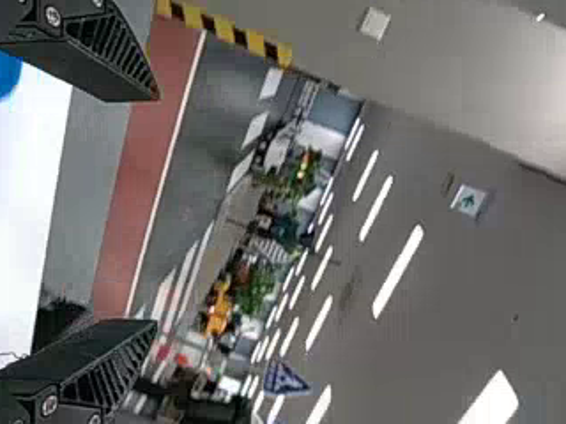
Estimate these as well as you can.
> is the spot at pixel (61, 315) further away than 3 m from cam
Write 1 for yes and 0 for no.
0
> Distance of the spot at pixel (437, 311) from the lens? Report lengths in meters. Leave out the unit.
3.35
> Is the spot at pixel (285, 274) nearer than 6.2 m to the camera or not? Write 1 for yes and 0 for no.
0
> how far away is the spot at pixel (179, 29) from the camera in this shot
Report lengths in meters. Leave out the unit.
2.67
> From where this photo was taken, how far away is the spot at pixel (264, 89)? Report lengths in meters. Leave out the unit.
6.81
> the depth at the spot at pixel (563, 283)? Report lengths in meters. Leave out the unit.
2.07
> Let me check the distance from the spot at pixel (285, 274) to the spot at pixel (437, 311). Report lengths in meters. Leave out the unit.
9.32
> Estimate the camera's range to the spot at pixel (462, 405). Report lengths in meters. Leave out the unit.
2.53
